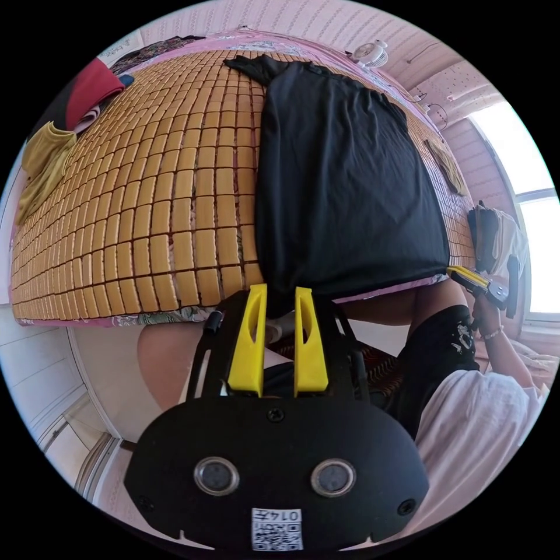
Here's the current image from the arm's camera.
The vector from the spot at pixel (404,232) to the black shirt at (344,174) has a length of 5 in.
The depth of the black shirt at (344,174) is 7 in.
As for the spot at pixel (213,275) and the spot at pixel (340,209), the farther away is the spot at pixel (340,209).
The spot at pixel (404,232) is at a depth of 8 in.
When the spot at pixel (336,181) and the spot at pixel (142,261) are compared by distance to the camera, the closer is the spot at pixel (142,261).
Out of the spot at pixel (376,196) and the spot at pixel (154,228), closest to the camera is the spot at pixel (154,228).
